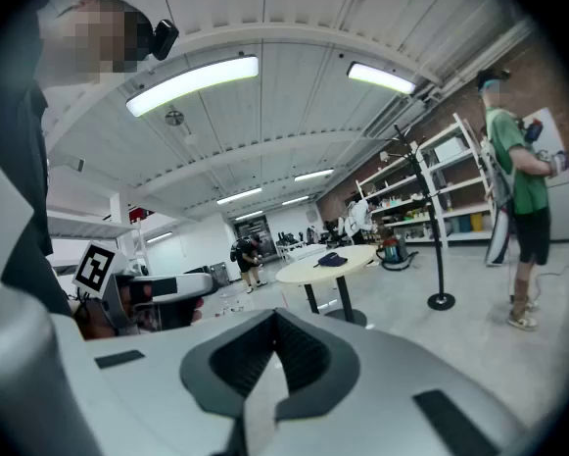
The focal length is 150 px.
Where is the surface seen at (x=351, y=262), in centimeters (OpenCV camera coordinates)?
(51.6, 26.0, 107.9)

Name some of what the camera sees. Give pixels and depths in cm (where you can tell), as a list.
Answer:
- cap (334, 259): 114.0 cm
- coat rack (437, 229)

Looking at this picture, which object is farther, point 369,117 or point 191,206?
point 191,206

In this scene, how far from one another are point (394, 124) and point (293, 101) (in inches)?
86.77

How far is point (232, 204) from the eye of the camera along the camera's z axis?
5.008 m

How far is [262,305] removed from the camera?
2529mm

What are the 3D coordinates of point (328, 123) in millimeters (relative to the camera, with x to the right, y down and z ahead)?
(879, -2046, 2530)

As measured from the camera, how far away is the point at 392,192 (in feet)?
11.175

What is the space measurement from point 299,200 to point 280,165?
233.5cm

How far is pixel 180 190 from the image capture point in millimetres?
3063

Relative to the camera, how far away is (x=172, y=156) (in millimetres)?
1952

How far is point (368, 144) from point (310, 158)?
182.5 centimetres

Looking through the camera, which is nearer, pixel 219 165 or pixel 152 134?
pixel 152 134

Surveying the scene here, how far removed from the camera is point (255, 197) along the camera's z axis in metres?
5.170

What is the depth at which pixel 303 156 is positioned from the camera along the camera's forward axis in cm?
366.7

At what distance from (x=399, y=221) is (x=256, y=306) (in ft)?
12.269

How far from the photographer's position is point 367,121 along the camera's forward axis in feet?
8.777

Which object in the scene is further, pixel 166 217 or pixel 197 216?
pixel 197 216
